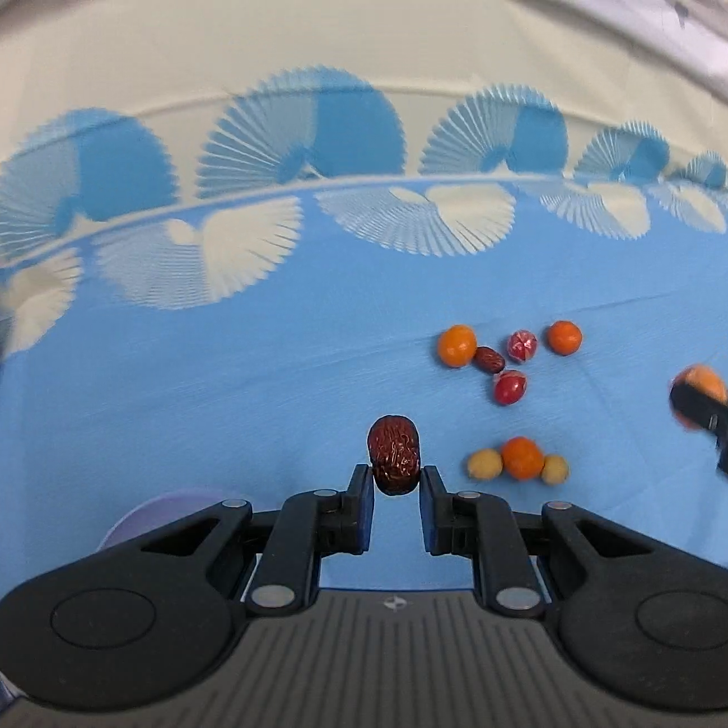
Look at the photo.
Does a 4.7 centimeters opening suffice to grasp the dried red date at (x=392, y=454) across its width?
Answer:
Yes
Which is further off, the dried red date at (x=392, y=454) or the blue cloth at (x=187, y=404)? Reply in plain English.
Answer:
Comparing the dried red date at (x=392, y=454) with the blue cloth at (x=187, y=404), the object at greater depth is the blue cloth.
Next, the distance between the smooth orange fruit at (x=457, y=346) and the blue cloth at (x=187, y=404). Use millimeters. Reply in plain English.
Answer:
The actual distance between the smooth orange fruit at (x=457, y=346) and the blue cloth at (x=187, y=404) is close to 257 millimeters.
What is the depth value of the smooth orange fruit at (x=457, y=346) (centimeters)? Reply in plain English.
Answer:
Measured from the camera, the smooth orange fruit at (x=457, y=346) is 38.3 centimeters away.
